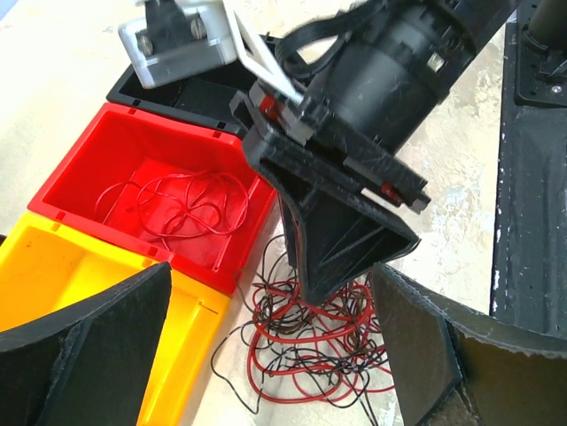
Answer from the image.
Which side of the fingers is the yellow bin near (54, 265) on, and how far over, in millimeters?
206 left
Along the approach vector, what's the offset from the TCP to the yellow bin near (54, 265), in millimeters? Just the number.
96
